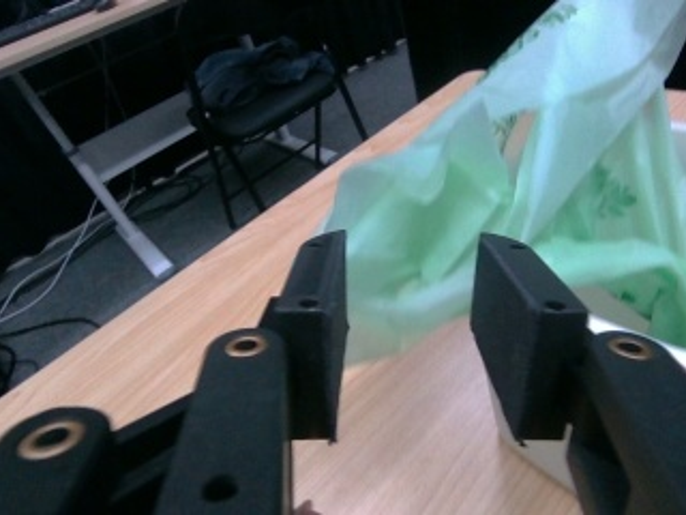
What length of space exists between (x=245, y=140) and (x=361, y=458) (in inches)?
42.17

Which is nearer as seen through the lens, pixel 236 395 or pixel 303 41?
pixel 236 395

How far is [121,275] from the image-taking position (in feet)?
5.554

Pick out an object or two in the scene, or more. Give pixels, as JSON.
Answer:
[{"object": "bag", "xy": [513, 202]}]

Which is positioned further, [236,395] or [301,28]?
[301,28]

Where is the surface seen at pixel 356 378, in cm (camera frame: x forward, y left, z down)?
(33.5, -1.1, 8.8)

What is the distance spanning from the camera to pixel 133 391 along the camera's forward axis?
39.0 centimetres

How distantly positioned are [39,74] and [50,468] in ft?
6.156

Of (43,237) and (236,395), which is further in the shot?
(43,237)

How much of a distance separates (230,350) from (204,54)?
1473 millimetres

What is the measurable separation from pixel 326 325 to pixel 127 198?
216.6 cm

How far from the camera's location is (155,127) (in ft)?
5.761

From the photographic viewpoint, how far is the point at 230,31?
1.173 meters

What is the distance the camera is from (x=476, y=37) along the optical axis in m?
1.288

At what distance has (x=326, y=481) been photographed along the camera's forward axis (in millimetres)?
286

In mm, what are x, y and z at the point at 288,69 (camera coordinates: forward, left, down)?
(1312, 152, -528)

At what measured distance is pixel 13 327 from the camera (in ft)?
5.373

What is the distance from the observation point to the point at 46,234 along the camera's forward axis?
190.8 centimetres
